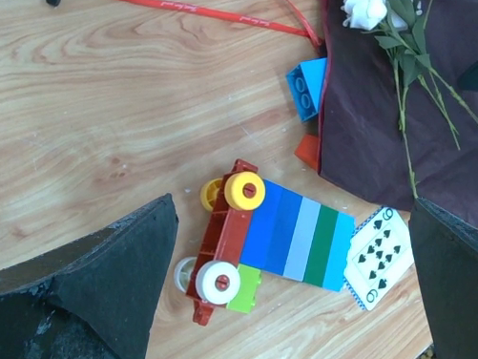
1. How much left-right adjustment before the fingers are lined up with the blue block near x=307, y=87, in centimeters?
right by 1.1cm
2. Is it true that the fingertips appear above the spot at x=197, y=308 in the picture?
yes
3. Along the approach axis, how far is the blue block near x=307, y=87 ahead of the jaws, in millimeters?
198mm
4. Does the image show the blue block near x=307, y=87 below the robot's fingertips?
no
